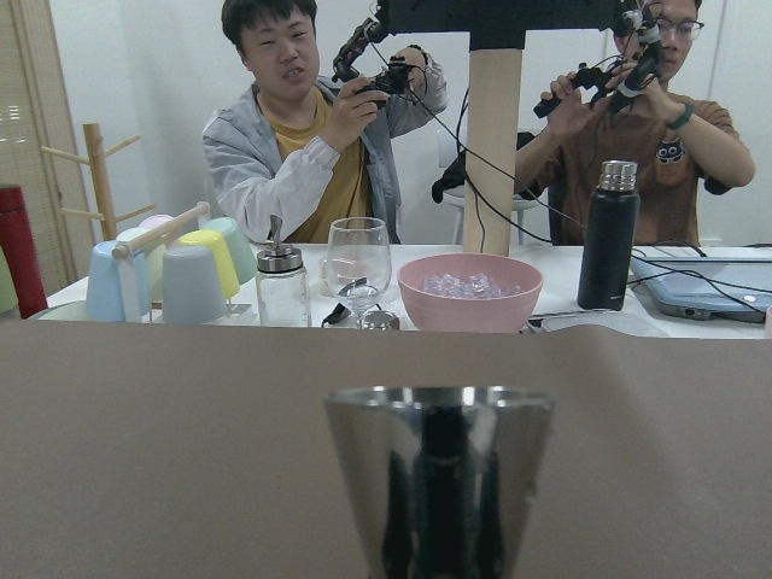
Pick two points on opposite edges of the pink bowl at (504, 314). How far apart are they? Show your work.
Actual span ≈ 17.2 cm
Edges: (401, 293), (538, 293)
Span in pixels = 538 − 401 = 137 px
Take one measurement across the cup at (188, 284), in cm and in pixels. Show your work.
Actual span ≈ 6.5 cm
Edges: (163, 284), (221, 284)
Span in pixels = 221 − 163 = 58 px
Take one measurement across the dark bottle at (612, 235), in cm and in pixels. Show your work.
Actual span ≈ 6.6 cm
Edges: (586, 231), (632, 239)
Span in pixels = √((632 − 586)² + (239 − 231)²) = 47 px
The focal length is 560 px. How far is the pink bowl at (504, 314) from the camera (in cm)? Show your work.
Distance from the camera = focal length × actual span ÷ span in pixels = 560 × 17.2 ÷ 137 = 70.3 cm
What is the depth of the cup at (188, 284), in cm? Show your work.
Distance from the camera = focal length × actual span ÷ span in pixels = 560 × 6.5 ÷ 58 = 62.8 cm
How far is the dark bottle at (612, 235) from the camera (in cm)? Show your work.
Distance from the camera = focal length × actual span ÷ span in pixels = 560 × 6.6 ÷ 47 = 78.6 cm
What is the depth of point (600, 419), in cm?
42.1
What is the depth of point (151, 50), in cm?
227.2
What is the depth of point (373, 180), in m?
1.371
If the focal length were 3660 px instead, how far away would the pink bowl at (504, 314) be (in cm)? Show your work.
Distance from the camera = focal length × actual span ÷ span in pixels = 3660 × 17.2 ÷ 137 = 459.5 cm
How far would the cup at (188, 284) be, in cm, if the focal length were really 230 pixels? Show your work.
Distance from the camera = focal length × actual span ÷ span in pixels = 230 × 6.5 ÷ 58 = 25.8 cm
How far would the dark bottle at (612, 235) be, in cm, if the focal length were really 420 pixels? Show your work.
Distance from the camera = focal length × actual span ÷ span in pixels = 420 × 6.6 ÷ 47 = 59.0 cm
